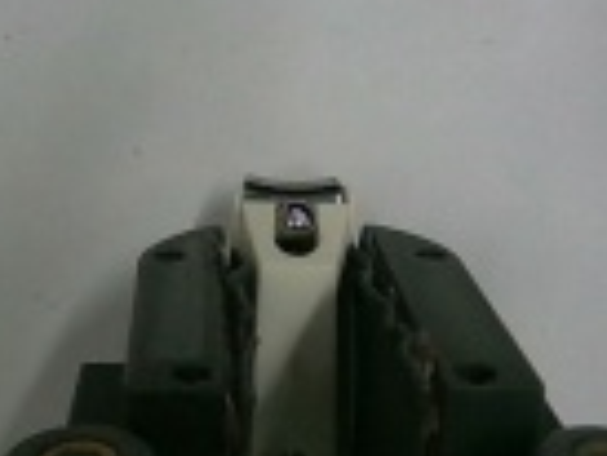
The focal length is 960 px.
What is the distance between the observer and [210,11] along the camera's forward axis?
11.7 centimetres

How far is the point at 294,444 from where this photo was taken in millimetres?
87

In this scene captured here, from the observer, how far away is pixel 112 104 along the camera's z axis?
0.114m

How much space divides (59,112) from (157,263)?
26 mm

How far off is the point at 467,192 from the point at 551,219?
0.010 metres

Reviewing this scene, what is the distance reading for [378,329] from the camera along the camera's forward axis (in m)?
0.084

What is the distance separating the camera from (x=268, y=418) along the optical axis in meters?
0.088

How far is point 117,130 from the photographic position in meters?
0.113

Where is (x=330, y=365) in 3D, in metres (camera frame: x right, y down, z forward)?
(0.002, 0.013, 0.089)

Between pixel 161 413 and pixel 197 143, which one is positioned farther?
pixel 197 143

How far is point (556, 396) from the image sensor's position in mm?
113

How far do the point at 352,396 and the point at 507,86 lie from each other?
0.049 metres

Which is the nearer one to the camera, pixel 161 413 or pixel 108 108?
pixel 161 413

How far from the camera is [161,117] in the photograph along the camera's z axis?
0.374 feet

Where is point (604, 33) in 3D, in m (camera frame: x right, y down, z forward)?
(0.036, -0.023, 0.122)

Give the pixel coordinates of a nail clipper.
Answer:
(290, 413)

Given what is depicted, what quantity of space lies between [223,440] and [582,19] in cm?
7.6
